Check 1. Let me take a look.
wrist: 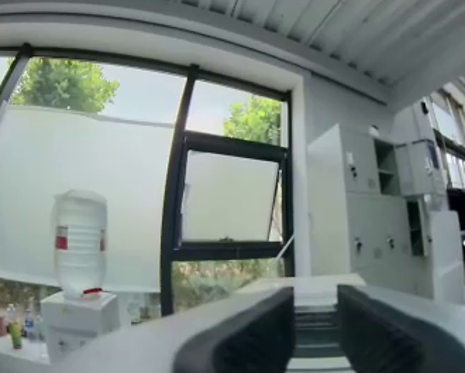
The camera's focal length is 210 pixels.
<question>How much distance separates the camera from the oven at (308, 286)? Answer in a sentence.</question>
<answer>I'd say 2.1 feet.</answer>
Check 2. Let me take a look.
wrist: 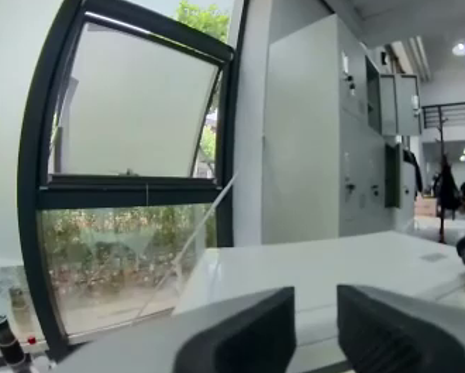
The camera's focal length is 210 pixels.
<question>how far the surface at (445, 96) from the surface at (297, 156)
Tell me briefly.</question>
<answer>Roughly 23.1 feet in a straight line.</answer>
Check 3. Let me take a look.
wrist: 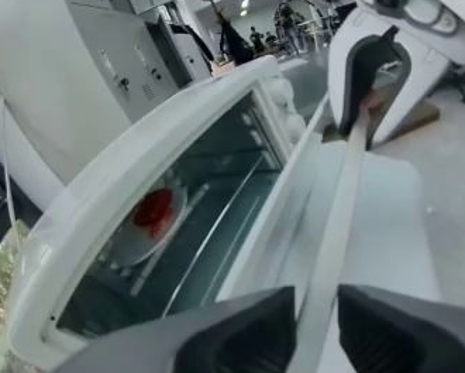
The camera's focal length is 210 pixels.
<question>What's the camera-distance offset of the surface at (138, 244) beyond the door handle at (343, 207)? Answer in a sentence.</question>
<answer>The gap is 0.7 feet.</answer>
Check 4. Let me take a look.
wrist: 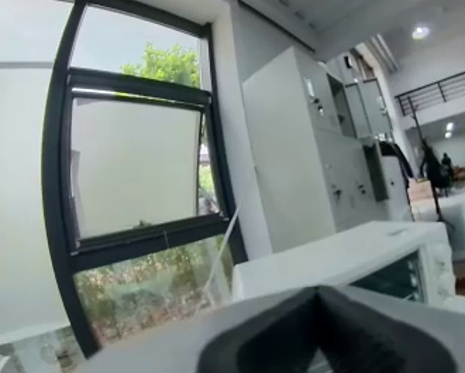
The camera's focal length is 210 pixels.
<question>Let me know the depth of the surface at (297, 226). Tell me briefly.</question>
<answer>Somewhere near 3.2 feet.</answer>
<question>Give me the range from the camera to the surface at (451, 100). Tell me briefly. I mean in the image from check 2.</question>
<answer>Depth: 12.2 feet.</answer>
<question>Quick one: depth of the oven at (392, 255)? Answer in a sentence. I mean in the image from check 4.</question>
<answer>I'd estimate 0.9 feet.</answer>
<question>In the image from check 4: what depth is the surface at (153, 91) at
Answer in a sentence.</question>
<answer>That's 4.0 feet.</answer>
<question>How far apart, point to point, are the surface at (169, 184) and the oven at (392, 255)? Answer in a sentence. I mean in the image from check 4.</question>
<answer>They're about 4.2 feet apart.</answer>
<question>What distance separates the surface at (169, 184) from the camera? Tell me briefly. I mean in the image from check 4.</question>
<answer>4.5 feet or so.</answer>
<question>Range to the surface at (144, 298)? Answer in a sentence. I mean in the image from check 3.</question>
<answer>I'd say 1.1 feet.</answer>
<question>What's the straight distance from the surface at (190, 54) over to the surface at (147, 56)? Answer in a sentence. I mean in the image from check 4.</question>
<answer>I'd say 1.1 feet.</answer>
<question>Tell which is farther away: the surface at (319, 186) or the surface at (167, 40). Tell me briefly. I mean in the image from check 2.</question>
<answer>Probably the surface at (167, 40).</answer>
